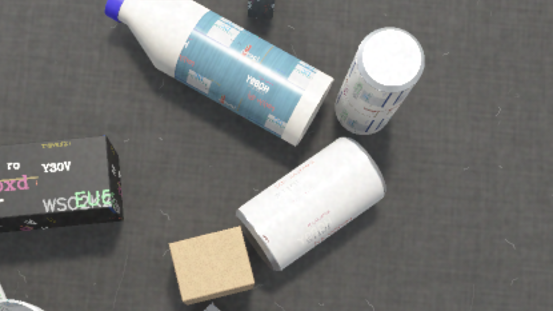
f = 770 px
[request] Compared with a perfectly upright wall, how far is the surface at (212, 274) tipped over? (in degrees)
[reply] 90°.
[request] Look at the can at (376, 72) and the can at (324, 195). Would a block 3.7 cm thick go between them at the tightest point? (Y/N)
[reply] N.
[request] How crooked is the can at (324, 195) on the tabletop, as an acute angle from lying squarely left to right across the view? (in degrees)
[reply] 36°.
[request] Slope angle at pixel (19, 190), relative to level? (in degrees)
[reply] 0°.
